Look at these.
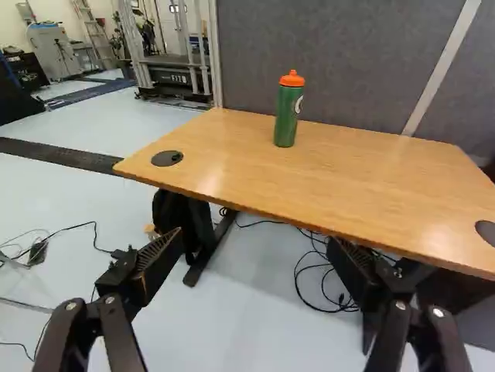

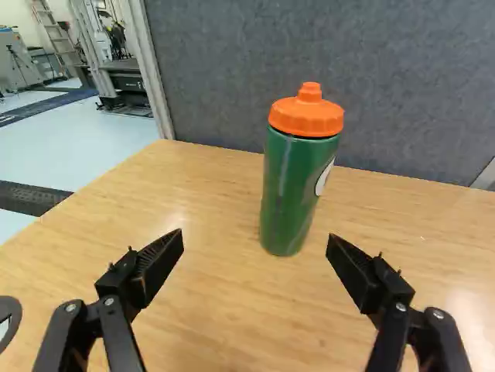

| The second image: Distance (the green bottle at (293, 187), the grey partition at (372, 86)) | 35.1 centimetres |
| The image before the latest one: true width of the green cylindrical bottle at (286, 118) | 6.9 centimetres |
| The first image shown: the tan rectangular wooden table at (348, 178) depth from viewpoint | 50.7 centimetres |
